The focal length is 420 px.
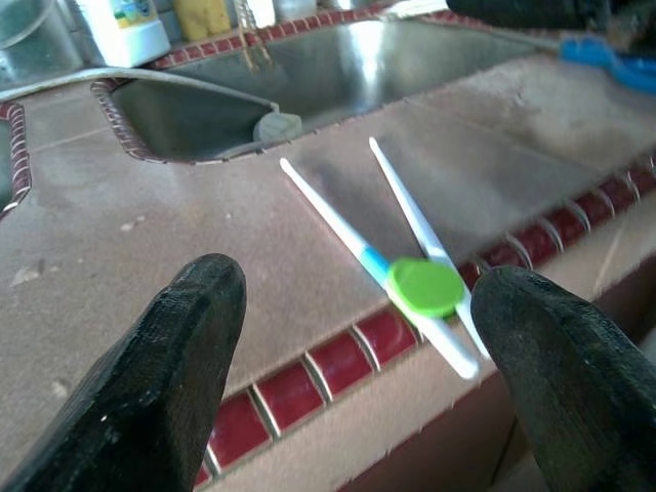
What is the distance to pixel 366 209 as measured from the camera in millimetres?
197

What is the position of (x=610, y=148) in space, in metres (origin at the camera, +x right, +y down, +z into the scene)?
(0.148, -0.051, 0.215)

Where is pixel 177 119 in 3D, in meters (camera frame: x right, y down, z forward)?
(-0.186, -0.156, 0.512)

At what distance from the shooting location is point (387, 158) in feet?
0.757

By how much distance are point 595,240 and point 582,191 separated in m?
0.024

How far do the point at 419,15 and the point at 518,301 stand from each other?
53.2 centimetres

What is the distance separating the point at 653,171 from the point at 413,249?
0.134m

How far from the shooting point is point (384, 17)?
49.8 centimetres

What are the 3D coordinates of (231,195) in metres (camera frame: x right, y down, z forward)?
(-0.052, -0.027, 0.222)

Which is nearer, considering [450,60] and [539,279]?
[539,279]

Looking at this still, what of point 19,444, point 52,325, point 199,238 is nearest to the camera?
point 19,444

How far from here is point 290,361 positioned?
0.451 feet

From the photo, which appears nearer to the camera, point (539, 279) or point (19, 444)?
point (539, 279)

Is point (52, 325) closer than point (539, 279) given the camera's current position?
No

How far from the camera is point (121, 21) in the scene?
0.438m

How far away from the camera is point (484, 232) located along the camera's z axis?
0.574 feet

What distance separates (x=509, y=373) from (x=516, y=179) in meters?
0.138

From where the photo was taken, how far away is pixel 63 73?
0.425m

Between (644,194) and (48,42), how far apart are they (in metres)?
0.506

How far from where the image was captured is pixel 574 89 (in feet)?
0.907

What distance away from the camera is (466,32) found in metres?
0.482

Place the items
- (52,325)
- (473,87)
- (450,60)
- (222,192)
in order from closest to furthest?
1. (52,325)
2. (222,192)
3. (473,87)
4. (450,60)

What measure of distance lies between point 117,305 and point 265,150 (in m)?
0.132
